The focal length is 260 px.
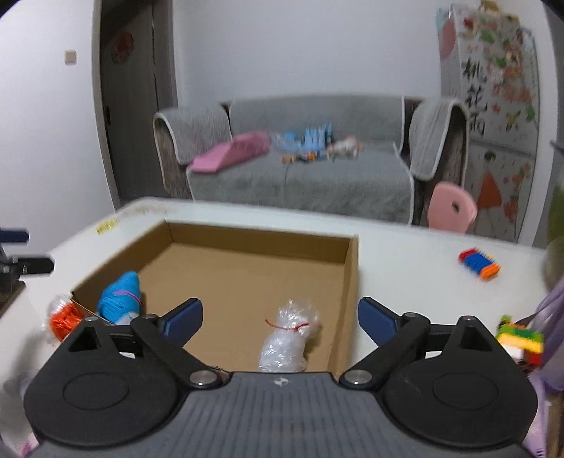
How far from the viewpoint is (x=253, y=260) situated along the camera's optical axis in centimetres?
39.5

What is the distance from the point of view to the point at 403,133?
1.322 meters

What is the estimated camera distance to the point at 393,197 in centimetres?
100.8

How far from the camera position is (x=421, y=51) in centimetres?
114.9

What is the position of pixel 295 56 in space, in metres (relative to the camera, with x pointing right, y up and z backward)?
(0.097, 1.256, -1.460)

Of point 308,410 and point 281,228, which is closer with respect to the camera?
point 308,410

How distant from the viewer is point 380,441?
36mm

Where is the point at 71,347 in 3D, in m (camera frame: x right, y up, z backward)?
(-0.070, -0.035, -0.062)

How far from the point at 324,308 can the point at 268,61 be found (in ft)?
6.000

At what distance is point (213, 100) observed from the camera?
1.814 metres

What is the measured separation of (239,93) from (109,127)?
4.731 feet

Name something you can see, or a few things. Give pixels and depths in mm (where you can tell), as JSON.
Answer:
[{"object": "shallow cardboard box", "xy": [260, 240], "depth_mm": 394}, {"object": "red-blue-orange block toy", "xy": [479, 262], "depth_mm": 322}, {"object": "pink band", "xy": [120, 292]}]

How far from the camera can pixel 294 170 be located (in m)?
1.185

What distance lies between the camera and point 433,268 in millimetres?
347

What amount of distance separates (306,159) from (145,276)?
107.1 centimetres

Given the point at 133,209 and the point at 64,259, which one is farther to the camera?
the point at 133,209

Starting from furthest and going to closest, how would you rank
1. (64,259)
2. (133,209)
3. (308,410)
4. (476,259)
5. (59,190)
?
(59,190) > (133,209) > (64,259) > (476,259) > (308,410)

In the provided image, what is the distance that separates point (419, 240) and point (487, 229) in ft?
3.509
